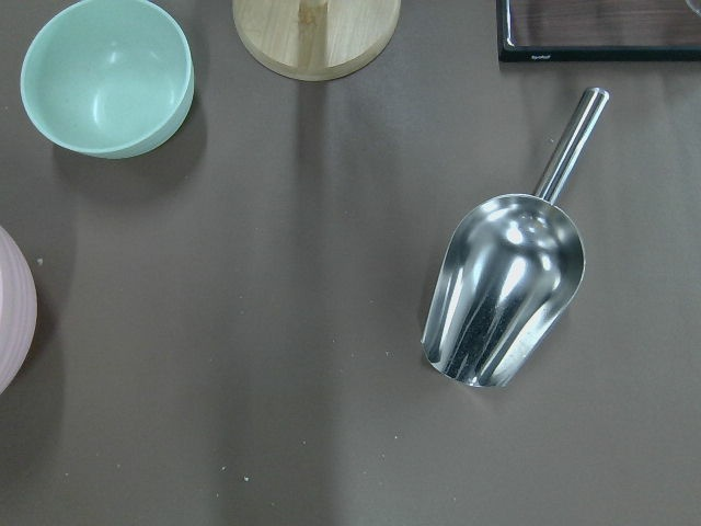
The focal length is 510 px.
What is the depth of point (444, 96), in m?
0.435
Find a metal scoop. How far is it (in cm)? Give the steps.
Position in the image: (512, 271)
Opposite edges: (482, 204), (583, 271)
Size in the image = sqrt((583 - 482)^2 + (271 - 204)^2) = 121 px
Physical size: about 8.6 cm
Distance from the camera = focal length * physical size / size in the image = 510 * 8.6 / 121 = 36.2 cm
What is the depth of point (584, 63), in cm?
43.6
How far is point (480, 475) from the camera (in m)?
0.379
